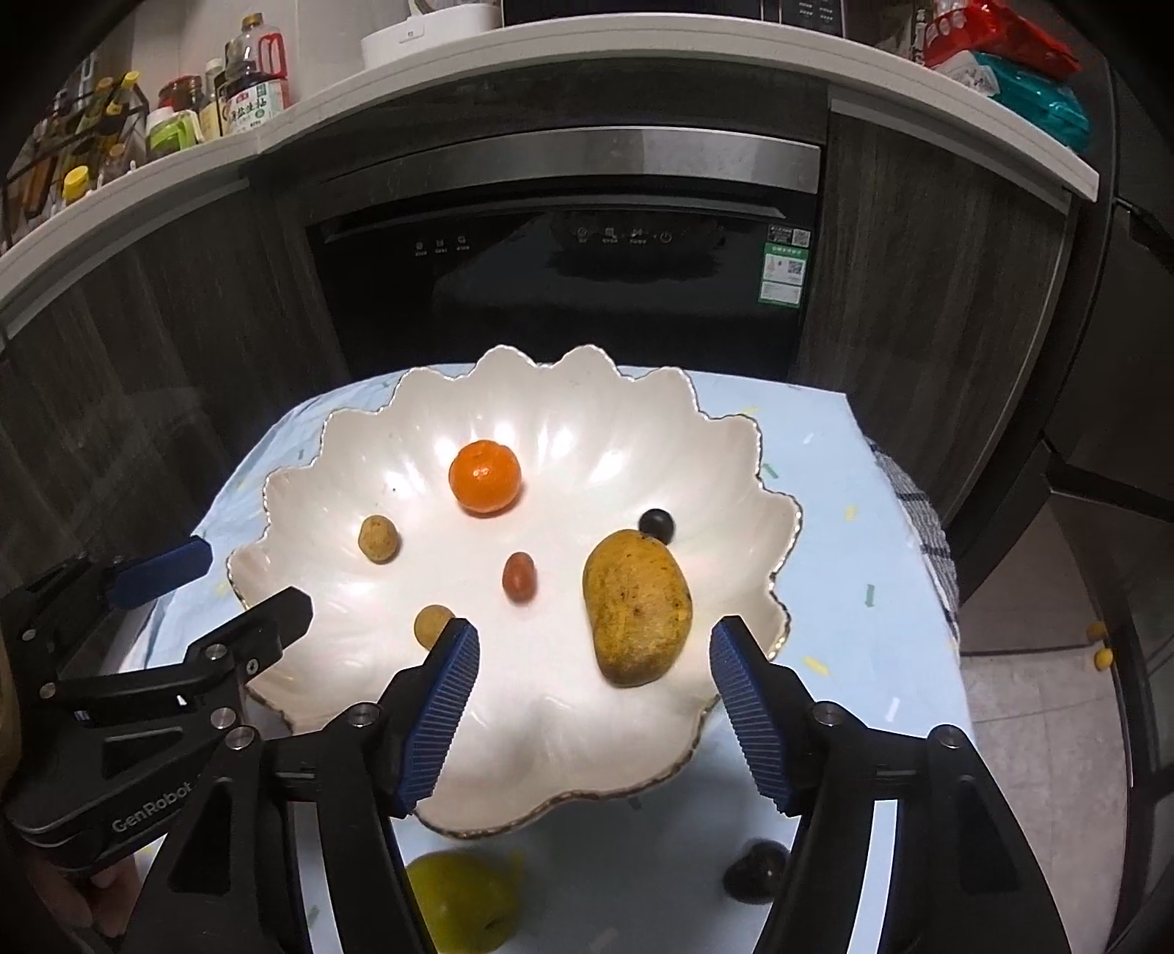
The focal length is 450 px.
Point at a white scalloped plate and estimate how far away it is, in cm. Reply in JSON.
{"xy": [588, 764], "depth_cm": 15.0}
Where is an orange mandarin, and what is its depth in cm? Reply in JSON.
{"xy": [483, 476], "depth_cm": 25.7}
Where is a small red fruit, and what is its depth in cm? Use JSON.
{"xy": [520, 578], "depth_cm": 22.4}
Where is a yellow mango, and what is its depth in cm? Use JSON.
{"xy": [637, 606], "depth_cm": 18.9}
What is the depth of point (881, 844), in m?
0.13
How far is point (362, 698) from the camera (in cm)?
18.3
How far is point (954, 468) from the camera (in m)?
0.48
